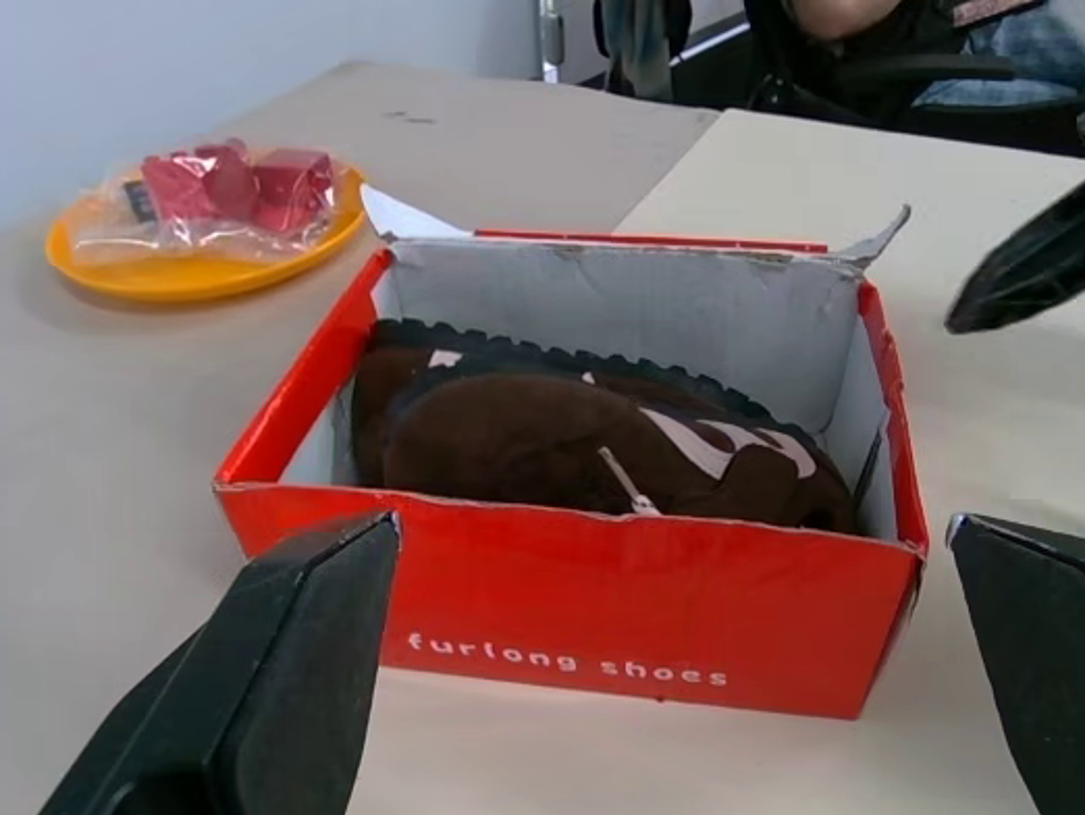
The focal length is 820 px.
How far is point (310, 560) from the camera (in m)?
0.080
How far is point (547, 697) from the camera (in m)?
0.265
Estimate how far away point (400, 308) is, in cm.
31.5
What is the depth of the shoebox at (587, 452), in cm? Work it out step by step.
Actual size: about 19.4 cm
Edge pixels: (246, 428), (915, 476)
Apparent size = sqrt((915 - 246)^2 + (476 - 428)^2) = 671 px
Distance = focal length * actual size / apparent size = 820 * 19.4 / 671 = 23.7 cm
